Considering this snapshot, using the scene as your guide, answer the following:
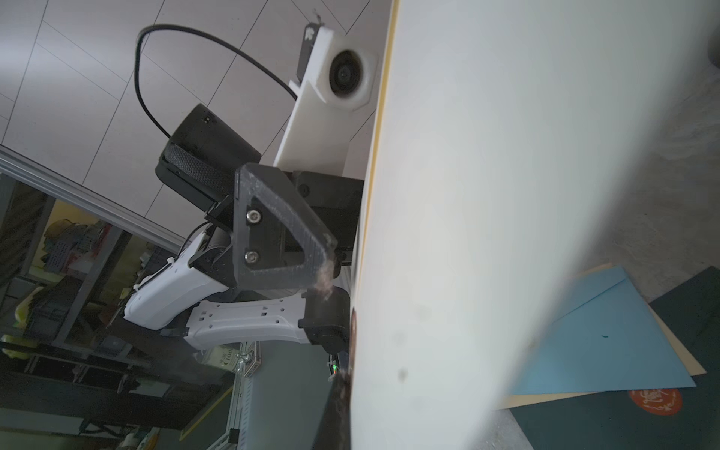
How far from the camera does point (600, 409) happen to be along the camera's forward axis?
237mm

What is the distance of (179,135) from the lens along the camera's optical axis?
20.9cm

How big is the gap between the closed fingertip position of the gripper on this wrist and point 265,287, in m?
0.075

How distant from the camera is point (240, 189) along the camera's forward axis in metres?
0.144

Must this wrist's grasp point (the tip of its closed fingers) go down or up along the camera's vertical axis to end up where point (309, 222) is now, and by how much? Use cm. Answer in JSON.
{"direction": "up", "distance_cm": 5.7}

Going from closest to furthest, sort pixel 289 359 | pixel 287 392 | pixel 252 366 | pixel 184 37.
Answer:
pixel 184 37 → pixel 287 392 → pixel 289 359 → pixel 252 366

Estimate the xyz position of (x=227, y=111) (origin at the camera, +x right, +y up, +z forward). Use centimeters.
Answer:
(-26.0, 25.4, 53.8)

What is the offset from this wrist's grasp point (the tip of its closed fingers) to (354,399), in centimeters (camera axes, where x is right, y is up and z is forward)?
(0.1, 0.5, -1.9)

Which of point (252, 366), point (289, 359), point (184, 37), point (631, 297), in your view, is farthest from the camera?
point (252, 366)

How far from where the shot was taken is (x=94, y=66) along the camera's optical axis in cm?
46.7

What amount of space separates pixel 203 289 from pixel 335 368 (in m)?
0.299

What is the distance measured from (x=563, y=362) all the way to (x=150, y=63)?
778mm

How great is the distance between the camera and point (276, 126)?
56.6 centimetres

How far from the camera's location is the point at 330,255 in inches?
4.11

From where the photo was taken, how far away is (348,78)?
0.165m

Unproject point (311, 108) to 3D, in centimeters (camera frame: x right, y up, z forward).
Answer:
(-2.6, 8.1, 16.9)

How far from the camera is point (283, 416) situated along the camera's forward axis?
0.561 meters

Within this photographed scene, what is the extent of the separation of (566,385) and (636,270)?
0.134 m

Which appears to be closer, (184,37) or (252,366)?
(184,37)

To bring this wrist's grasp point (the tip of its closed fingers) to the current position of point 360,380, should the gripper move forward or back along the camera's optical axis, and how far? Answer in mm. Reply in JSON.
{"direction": "back", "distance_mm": 18}

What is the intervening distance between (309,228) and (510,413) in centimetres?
32.5

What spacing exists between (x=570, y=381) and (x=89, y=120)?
0.869 metres

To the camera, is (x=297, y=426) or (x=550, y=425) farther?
(x=297, y=426)

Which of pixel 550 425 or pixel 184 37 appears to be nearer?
pixel 550 425

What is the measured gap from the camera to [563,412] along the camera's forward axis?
0.831ft

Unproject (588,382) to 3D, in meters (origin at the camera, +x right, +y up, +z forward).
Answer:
(0.240, -0.133, 0.251)

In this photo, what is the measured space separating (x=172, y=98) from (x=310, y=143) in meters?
0.507
